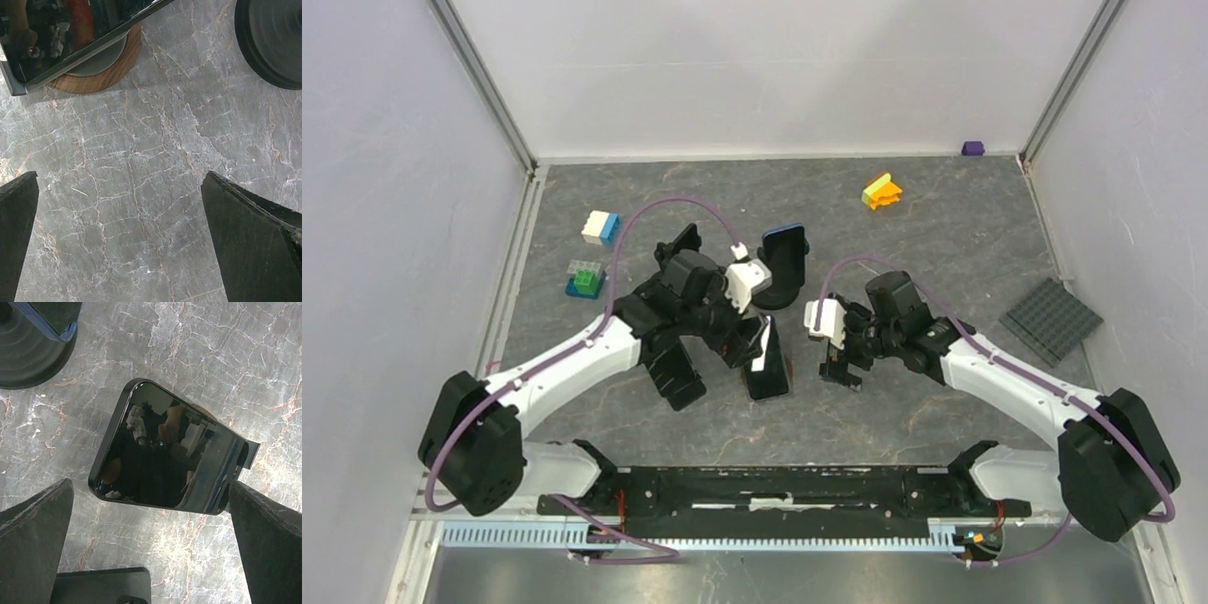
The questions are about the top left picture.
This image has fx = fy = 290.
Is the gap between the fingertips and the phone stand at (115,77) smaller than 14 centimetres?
Yes

